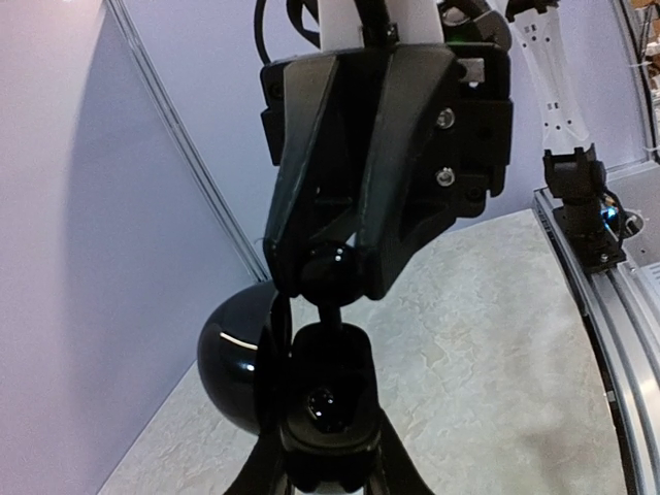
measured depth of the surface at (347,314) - 59.9 cm
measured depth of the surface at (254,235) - 94.3 cm
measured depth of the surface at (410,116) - 8.4 cm
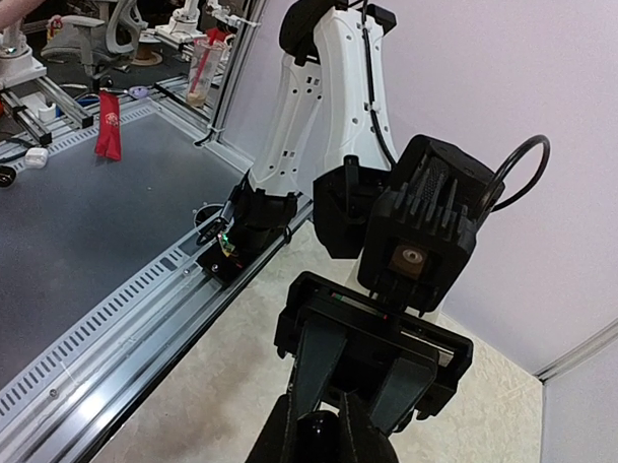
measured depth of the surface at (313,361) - 14.0 cm
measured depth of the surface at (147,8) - 208.9 cm
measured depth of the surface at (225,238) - 52.8 cm
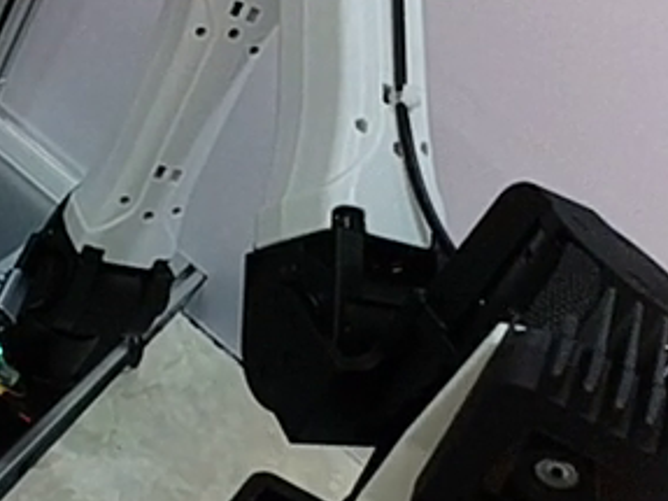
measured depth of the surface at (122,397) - 59.8 cm
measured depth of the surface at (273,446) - 66.3 cm
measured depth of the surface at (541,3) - 57.3 cm
